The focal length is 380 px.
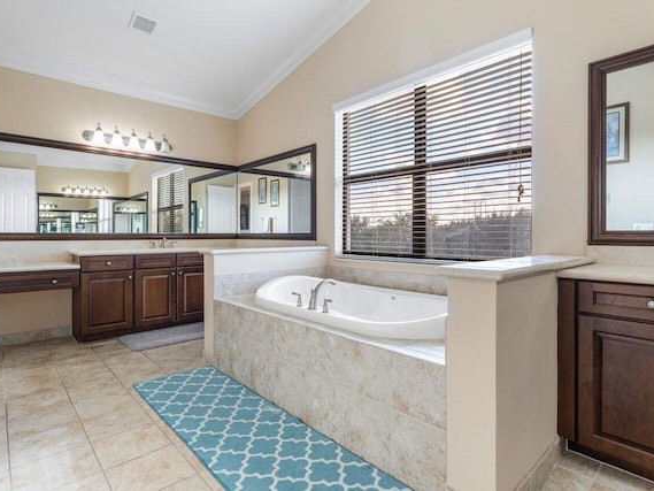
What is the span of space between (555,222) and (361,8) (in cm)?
247

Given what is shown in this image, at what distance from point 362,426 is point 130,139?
3.89 meters

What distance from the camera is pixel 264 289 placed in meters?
2.94

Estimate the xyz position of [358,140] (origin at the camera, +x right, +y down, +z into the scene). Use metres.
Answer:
(0.29, -0.96, 3.45)

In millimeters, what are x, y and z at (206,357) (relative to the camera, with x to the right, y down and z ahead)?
(-990, 917, 3123)

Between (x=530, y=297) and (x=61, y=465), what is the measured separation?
2.24 metres

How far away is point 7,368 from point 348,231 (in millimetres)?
2990

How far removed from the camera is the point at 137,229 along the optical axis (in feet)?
14.1

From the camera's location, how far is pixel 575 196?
2110 millimetres

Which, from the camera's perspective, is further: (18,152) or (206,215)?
(206,215)

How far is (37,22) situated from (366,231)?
3223mm

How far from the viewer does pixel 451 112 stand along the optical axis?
272 centimetres

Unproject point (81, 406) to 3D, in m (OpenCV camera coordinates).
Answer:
(-1.53, 1.00, 2.37)

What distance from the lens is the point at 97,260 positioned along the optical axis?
12.0 ft

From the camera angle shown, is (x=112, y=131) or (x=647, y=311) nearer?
(x=647, y=311)

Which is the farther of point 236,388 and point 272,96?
point 272,96

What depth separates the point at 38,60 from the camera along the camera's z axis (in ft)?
11.6

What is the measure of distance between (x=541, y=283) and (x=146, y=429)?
84.9 inches

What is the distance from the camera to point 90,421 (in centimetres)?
219

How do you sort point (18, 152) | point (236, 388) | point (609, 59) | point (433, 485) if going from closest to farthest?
point (433, 485), point (609, 59), point (236, 388), point (18, 152)

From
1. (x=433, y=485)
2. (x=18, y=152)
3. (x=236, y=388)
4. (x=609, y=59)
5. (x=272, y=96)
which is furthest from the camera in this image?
(x=272, y=96)

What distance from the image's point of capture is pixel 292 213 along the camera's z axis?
414 centimetres

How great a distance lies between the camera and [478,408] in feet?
4.39
